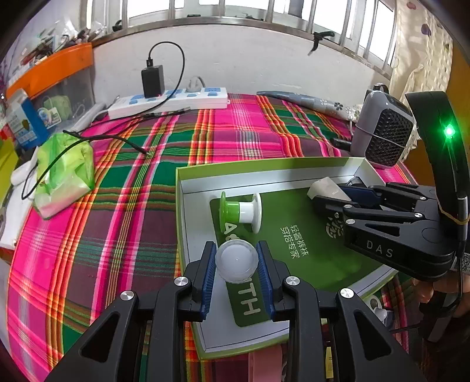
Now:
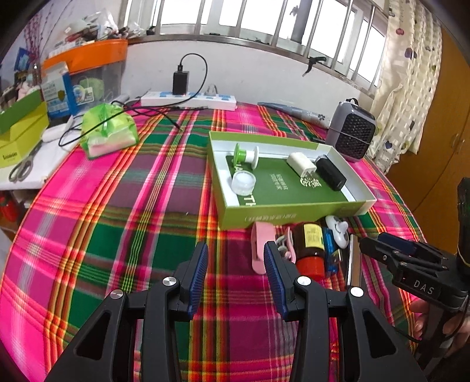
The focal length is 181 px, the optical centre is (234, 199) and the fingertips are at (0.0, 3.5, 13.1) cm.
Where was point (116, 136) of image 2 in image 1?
[61, 190]
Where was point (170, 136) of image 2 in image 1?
[134, 169]
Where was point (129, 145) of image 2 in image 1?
[82, 194]
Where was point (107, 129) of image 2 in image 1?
[50, 182]
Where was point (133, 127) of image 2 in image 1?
[83, 168]
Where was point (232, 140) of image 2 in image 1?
[216, 173]
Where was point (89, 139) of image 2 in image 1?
[36, 198]
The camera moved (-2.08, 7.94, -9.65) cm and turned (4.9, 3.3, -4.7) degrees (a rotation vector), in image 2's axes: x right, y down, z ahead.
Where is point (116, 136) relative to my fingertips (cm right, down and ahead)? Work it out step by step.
In image 1: (61, 190)
Lens distortion: too large to triangulate
Depth by eye ≈ 21.7 cm
Right of the camera ≈ -17.7 cm
Down from the camera ≈ -9.5 cm
From the fingertips = (right, down, depth) - fingertips = (-17.7, -9.5, 21.7) - (0.0, 3.5, 13.1) = (-17.7, -13.0, 8.6) cm
Between the fingers? no
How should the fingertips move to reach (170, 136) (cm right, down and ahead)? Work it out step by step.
In image 1: (134, 169)
Lens distortion: too large to triangulate
Depth by eye ≈ 28.8 cm
Right of the camera ≈ -11.1 cm
Down from the camera ≈ -11.0 cm
From the fingertips = (right, down, depth) - fingertips = (-11.1, -11.0, 28.8) - (0.0, 3.5, 13.1) = (-11.1, -14.5, 15.7) cm
Between the fingers? no
